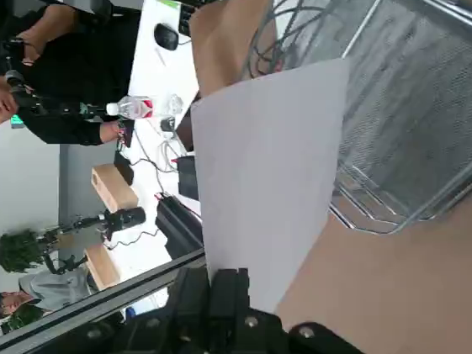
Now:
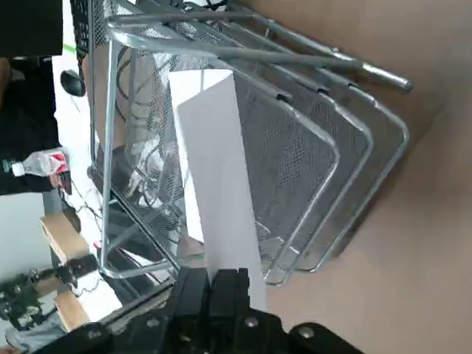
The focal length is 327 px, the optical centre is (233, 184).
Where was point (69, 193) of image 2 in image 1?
[127, 146]
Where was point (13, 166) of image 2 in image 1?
[109, 105]
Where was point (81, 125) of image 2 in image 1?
[163, 78]
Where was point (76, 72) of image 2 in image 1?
[173, 26]
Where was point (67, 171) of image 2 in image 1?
[131, 124]
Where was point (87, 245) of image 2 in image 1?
[136, 198]
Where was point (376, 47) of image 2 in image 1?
out of view
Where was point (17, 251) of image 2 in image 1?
[27, 206]
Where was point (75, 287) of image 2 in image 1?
[108, 239]
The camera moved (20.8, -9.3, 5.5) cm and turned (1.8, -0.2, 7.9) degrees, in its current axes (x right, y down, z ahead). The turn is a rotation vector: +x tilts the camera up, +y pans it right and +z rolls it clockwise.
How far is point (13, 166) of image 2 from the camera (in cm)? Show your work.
In image 1: (109, 105)
Lens distortion: small
Without the rotation = (109, 105) rotated by (-1.8, 0.2, -7.9) degrees = (102, 133)
Parallax in x = 102 - 13 = 89 px
Pixels from centre = 102 - 233 = -131 px
Depth = (focal length × move right - pixels from centre × move ahead) / parallax = (327 × 20.8 - (-131) × 5.5) / 89 = (6801.6 - (-720.5)) / 89 = 7522.1 / 89 = 84.5 cm
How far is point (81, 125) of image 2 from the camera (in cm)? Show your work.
In image 1: (163, 78)
Lens distortion: small
Without the rotation = (163, 78) rotated by (-1.8, 0.2, -7.9) degrees = (152, 100)
Parallax in x = 152 - 81 = 71 px
Pixels from centre = 152 - 233 = -81 px
Depth = (focal length × move right - pixels from centre × move ahead) / parallax = (327 × 20.8 - (-81) × 5.5) / 71 = (6801.6 - (-445.5)) / 71 = 7247.1 / 71 = 102.1 cm
